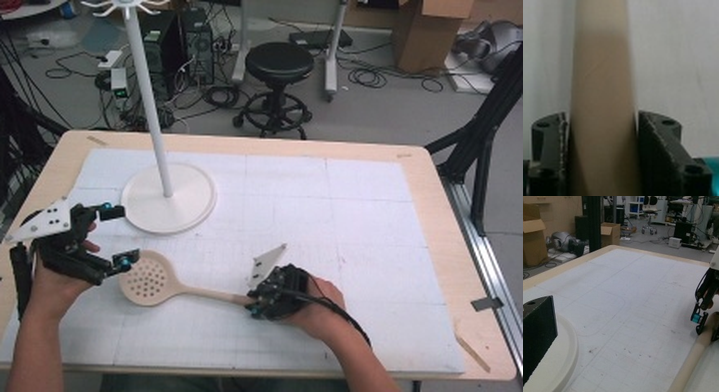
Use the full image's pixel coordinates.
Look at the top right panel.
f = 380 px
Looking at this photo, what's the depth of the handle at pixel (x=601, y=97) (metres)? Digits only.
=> 0.095
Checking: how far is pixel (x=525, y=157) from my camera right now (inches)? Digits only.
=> 4.2
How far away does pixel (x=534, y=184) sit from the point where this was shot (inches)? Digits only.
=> 2.6
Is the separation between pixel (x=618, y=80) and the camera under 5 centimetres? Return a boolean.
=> False
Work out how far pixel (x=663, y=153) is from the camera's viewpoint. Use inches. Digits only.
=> 3.1
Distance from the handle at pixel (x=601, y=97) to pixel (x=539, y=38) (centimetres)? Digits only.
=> 4.1
